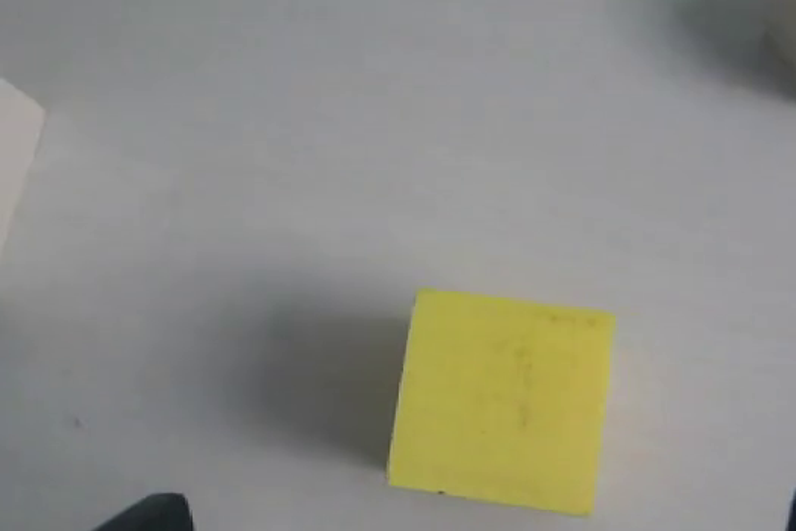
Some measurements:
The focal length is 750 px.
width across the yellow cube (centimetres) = 6.0
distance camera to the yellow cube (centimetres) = 22.2
